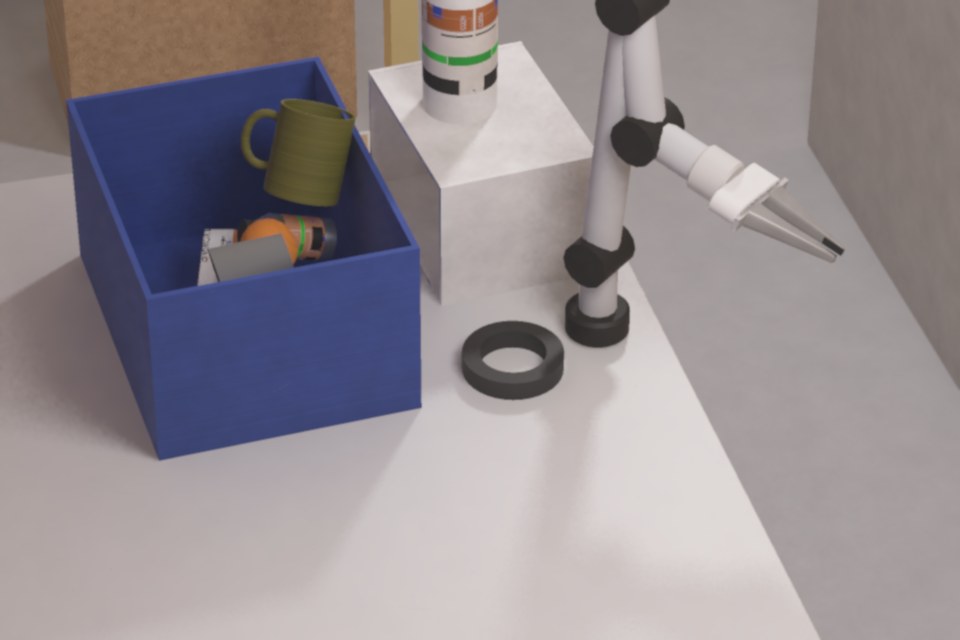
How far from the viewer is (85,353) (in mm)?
3625

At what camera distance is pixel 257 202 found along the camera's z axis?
3.803 meters

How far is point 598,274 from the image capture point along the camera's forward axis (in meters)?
3.568

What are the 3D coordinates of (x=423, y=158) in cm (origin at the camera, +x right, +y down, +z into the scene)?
(-6.5, -18.5, 364.4)

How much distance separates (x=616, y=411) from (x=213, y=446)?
0.449m

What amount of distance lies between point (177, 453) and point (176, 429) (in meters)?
0.034

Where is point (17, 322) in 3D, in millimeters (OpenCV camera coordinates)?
(-533, 3, 3671)

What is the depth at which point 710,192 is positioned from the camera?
11.176 ft

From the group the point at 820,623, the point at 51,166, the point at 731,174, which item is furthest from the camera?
the point at 51,166

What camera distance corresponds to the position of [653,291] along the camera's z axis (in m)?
4.974

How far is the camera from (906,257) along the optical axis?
16.118 feet

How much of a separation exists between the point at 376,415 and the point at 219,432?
17.9cm

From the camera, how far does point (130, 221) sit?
3761mm

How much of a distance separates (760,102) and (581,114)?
0.307m

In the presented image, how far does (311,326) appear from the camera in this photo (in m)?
3.430

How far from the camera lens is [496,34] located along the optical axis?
3.663 m

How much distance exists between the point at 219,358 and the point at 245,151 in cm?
29.9

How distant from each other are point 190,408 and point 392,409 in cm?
23.4

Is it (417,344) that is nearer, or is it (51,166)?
(417,344)

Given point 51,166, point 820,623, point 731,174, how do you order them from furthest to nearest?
point 51,166, point 820,623, point 731,174

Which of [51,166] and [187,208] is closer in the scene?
[187,208]

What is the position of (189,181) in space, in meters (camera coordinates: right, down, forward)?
(-0.342, -0.163, 3.754)

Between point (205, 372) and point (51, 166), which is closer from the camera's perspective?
point (205, 372)
